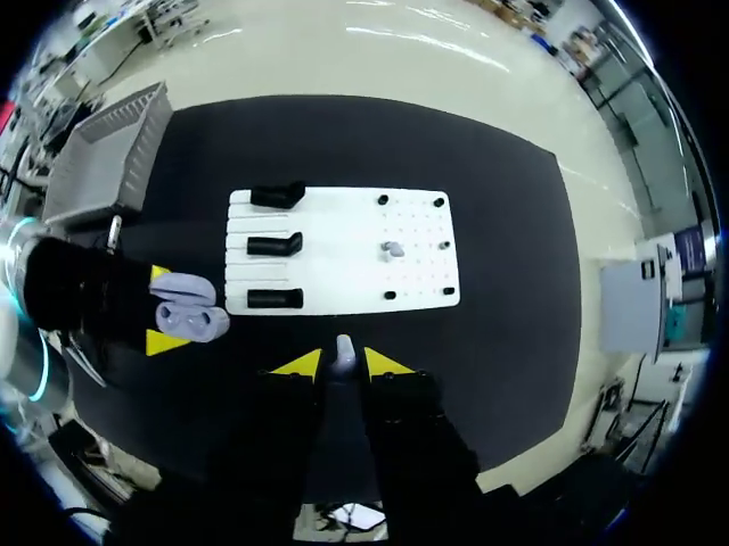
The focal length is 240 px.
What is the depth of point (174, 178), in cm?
28.0
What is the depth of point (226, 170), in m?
0.290
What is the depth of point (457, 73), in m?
0.273
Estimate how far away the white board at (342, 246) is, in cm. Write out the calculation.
Physical size ≈ 15.8 cm
Edge pixels: (342, 188), (342, 314)
Size in the image = 314 - 188 = 126 px
Distance from the camera = focal length · physical size / size in the image = 240 · 15.8 / 126 = 30.1 cm
